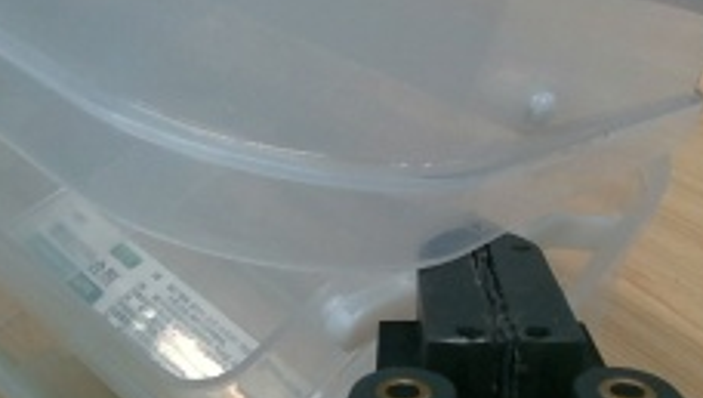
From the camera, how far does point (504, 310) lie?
9.0 centimetres

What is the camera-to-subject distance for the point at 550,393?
0.08 meters

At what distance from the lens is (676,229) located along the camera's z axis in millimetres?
309

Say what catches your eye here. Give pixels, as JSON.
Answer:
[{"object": "green-and-white label", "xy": [134, 288]}]

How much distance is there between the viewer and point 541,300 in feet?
0.30

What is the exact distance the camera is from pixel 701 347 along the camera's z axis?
263 millimetres

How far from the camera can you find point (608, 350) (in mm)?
267

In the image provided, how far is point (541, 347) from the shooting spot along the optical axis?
7.9 centimetres

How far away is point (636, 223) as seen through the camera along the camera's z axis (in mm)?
304
